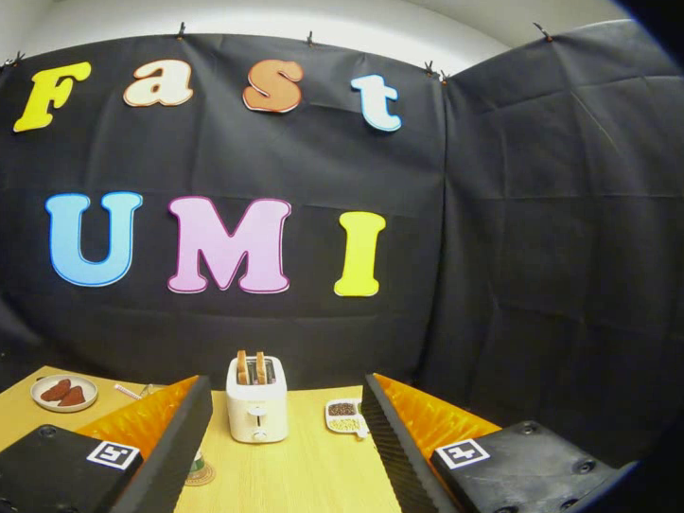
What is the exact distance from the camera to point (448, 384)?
3.476 ft

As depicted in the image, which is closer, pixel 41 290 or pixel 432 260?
pixel 41 290

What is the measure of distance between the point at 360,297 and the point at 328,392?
13.97 inches

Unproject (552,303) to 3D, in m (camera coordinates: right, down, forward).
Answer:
(0.663, 0.162, 0.786)

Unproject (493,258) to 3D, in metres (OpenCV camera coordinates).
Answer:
(0.542, 0.010, 1.011)

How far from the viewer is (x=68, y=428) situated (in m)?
0.37

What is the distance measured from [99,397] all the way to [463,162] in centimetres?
155.2

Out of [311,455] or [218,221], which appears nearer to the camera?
[311,455]

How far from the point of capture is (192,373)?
0.78 meters

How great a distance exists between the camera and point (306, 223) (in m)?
0.93

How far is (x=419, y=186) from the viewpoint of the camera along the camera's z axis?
112.0 cm

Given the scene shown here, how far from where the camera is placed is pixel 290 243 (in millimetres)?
903

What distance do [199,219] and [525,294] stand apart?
1.04 meters

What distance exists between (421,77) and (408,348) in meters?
1.35

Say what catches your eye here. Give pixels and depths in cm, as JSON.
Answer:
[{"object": "round plate", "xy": [65, 394], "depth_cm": 47.4}, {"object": "white toaster", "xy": [255, 402], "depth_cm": 50.7}, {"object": "small white divided dish", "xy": [344, 416], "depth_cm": 65.6}, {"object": "round coaster", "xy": [201, 474], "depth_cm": 38.0}]

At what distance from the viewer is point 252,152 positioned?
0.88 meters

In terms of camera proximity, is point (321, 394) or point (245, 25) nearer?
point (321, 394)

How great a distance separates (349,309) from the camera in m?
0.97
